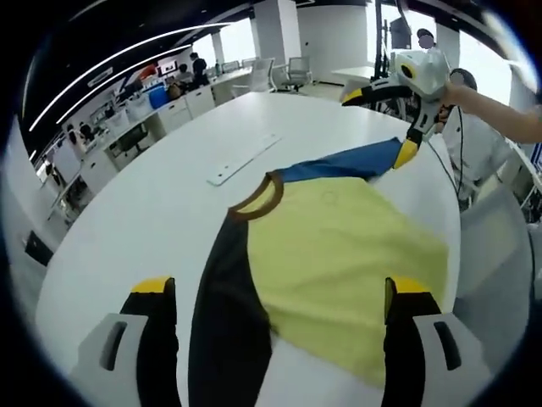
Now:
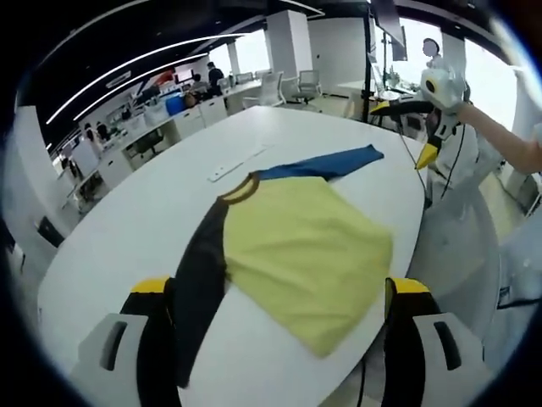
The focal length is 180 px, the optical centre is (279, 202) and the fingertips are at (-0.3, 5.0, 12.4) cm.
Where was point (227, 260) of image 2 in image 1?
[266, 307]
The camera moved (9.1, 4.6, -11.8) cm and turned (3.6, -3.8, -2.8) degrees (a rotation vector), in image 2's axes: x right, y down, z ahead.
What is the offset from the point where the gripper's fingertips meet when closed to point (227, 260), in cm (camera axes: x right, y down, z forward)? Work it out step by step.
In image 1: (266, 307)
Lens distortion: too large to triangulate
Estimated depth: about 32.9 cm
Right of the camera: about -10.3 cm
Down from the camera: about 11.4 cm
From the fingertips = (right, down, depth) - fingertips = (-10.3, 11.4, 32.9) - (-0.3, 5.0, 12.4) = (-10.0, 6.4, 20.5) cm
Would the fingertips close on that exact spot? no
